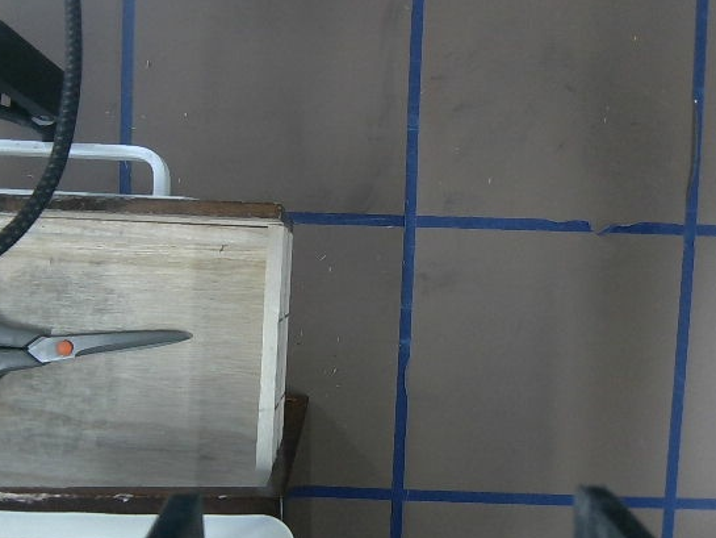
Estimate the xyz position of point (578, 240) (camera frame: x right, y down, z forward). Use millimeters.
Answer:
(188, -25, 527)

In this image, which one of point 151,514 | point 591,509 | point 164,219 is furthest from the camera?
point 164,219

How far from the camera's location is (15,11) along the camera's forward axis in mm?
506

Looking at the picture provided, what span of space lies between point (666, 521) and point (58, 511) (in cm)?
49.3

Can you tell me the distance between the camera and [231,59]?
1.683 ft

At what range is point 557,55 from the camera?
519 millimetres

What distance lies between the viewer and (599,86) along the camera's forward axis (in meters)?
0.521

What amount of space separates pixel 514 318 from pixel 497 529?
7.35 inches

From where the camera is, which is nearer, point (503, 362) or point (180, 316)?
point (180, 316)

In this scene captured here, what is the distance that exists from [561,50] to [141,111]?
1.169ft

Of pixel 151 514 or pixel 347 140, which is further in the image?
pixel 347 140

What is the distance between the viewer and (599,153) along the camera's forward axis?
524 mm

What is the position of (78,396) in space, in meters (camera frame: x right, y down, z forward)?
(-0.185, 0.084, 0.396)

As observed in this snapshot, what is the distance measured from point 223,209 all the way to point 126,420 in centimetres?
16.4

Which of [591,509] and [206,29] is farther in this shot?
[206,29]

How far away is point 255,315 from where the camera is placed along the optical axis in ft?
1.316

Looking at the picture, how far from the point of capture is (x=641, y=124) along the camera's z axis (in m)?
0.524

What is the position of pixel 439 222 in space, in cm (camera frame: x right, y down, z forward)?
(6.9, -3.9, 52.3)

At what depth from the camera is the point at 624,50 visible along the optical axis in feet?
1.707

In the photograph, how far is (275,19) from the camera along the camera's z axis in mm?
512

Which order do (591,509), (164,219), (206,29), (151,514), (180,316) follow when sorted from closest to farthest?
(591,509), (151,514), (164,219), (180,316), (206,29)

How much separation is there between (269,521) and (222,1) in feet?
1.345

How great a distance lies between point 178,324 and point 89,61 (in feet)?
0.854
